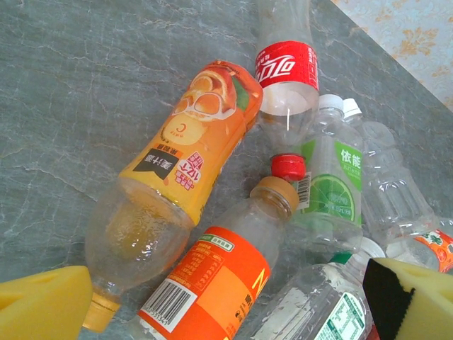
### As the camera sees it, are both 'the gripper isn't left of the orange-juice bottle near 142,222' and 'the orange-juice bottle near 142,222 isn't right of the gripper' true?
Yes

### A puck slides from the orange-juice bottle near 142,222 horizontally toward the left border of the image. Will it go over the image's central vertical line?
No

